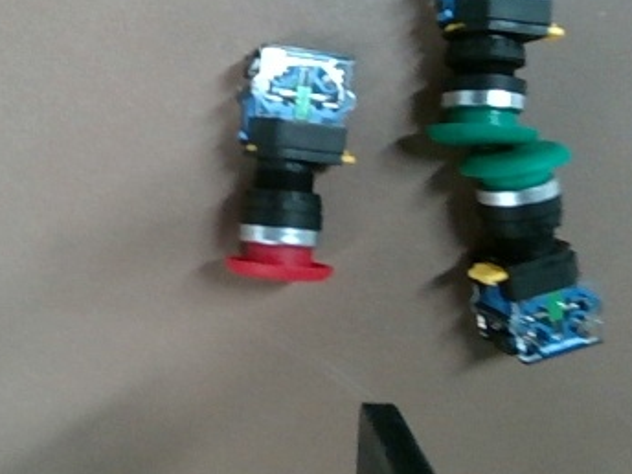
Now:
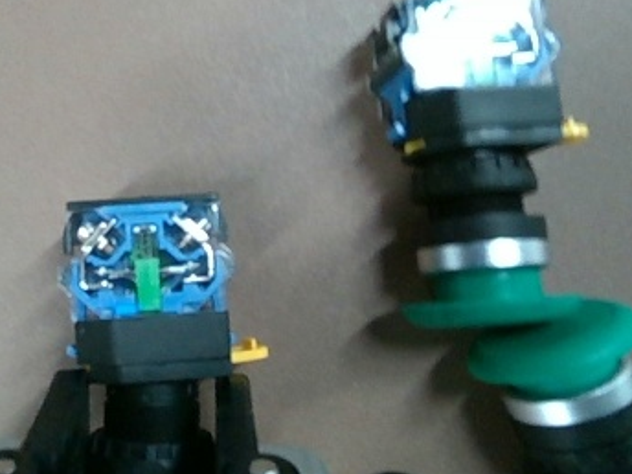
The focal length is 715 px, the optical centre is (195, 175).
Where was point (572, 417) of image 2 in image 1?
[516, 202]
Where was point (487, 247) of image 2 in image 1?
[489, 93]
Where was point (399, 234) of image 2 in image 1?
[430, 84]
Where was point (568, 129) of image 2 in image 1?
[552, 30]
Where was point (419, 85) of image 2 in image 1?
out of view
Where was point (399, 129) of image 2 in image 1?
[448, 13]
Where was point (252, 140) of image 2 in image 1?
[345, 7]
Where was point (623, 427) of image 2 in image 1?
[544, 210]
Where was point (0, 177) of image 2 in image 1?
[177, 5]
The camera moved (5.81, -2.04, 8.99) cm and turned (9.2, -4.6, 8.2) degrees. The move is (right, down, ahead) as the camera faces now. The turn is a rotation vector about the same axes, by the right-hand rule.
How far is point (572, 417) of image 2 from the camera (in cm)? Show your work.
Match in image 1: (516, 202)
Lens distortion: small
Without the rotation = (516, 202) rotated by (-9.2, 4.6, -8.2) degrees = (602, 268)
Disparity in y = 268 - 417 = -149 px
Pixels from centre = 268 - 175 = 93 px
Depth = (focal length · move down - pixels from centre · move ahead) / disparity = (715 · (-2.04) - 93 · 8.99) / (-149) = (-1458.6 - 836.07) / (-149) = -2294.67 / (-149) = 15.4 cm
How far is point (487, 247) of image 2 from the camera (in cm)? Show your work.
Match in image 1: (489, 93)
Lens distortion: small
Without the rotation = (489, 93) rotated by (-9.2, 4.6, -8.2) degrees = (548, 161)
Disparity in y = 161 - 247 = -86 px
Pixels from centre = 161 - 175 = -14 px
Depth = (focal length · move down - pixels from centre · move ahead) / disparity = (715 · (-2.04) - (-14) · 8.99) / (-86) = (-1458.6 - (-125.86)) / (-86) = -1332.74 / (-86) = 15.5 cm
